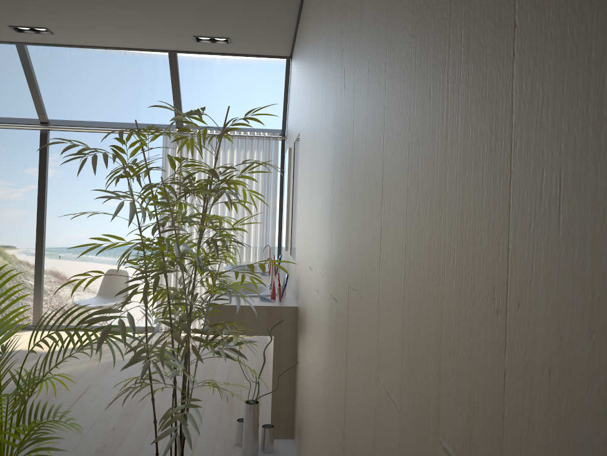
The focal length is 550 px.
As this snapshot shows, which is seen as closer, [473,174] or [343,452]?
[473,174]

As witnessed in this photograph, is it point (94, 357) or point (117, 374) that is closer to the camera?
point (117, 374)

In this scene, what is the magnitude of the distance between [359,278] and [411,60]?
0.56 m

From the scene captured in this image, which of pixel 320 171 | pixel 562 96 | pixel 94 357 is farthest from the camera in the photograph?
pixel 94 357

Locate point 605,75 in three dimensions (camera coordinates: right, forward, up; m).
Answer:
(0.21, 0.37, 0.10)

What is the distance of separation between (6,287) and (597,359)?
639 inches

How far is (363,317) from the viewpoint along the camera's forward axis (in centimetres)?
122

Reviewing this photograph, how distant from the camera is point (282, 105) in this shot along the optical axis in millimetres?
15786

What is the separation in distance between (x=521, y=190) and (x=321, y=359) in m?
1.59

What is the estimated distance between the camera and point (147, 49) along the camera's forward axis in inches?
197

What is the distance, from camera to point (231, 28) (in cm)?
433

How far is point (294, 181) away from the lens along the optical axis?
409 centimetres

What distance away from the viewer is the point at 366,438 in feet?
3.78

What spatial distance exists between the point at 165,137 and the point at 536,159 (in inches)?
216

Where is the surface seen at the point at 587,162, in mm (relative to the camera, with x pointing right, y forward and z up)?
(202, 391, 47)

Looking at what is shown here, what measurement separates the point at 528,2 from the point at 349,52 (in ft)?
3.57

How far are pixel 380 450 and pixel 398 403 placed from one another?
0.17 metres

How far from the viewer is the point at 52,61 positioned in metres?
14.7

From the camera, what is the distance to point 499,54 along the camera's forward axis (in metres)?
0.54

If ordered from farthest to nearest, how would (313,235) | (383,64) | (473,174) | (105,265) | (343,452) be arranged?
(105,265) → (313,235) → (343,452) → (383,64) → (473,174)

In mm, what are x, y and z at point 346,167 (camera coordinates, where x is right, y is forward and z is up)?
(119, 1530, 169)

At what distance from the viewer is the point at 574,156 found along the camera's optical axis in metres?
0.41

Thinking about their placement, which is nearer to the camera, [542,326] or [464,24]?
[542,326]
